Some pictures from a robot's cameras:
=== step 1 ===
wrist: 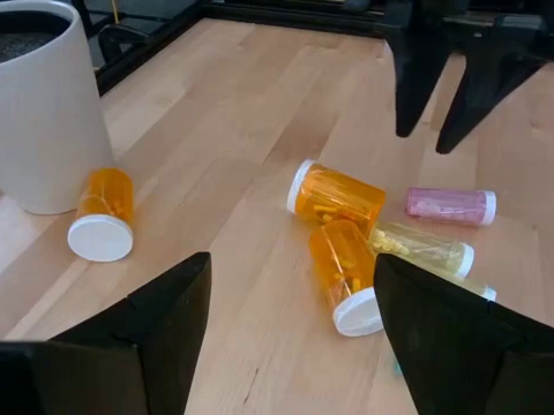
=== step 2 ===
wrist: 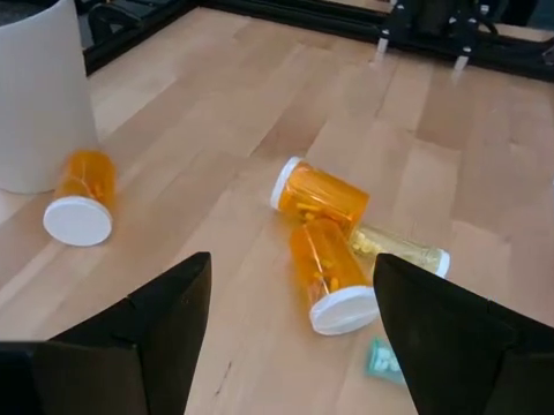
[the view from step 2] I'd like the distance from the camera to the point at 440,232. approx. 31.6 cm
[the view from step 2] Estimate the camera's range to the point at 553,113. approx. 46.0 cm
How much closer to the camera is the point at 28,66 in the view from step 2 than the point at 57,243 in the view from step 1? 6.4 cm
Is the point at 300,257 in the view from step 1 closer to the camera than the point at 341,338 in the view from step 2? no
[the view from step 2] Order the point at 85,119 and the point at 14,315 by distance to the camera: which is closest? the point at 14,315
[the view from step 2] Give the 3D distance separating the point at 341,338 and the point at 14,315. approx. 21.7 cm
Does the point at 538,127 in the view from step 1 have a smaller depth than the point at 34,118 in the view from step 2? no
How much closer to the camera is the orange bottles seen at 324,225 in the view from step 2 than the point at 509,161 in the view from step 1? 8.8 cm
